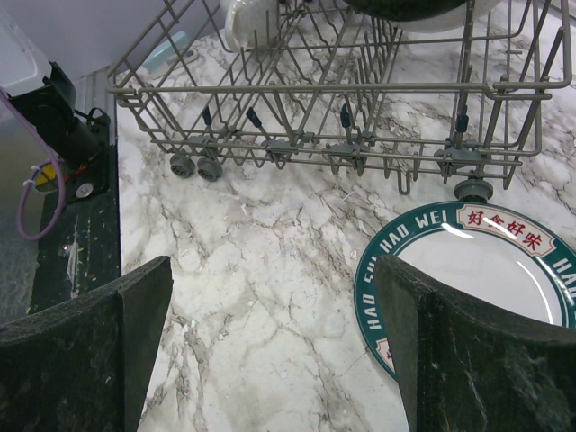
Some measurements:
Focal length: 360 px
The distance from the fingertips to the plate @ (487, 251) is 28.5 centimetres.
